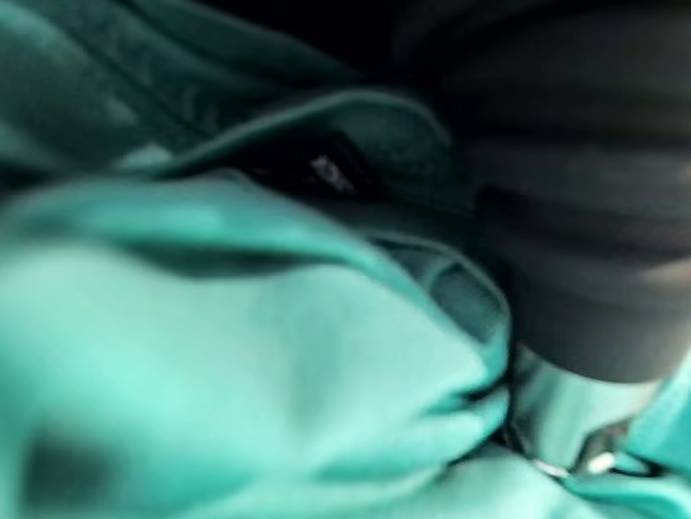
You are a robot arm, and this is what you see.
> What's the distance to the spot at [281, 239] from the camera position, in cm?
9.3 centimeters
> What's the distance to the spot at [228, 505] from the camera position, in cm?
8.5 centimeters
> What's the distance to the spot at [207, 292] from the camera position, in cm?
8.6 centimeters
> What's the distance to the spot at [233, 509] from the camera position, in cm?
8.4 centimeters
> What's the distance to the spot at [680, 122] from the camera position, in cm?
6.7 centimeters
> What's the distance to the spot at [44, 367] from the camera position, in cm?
7.5 centimeters
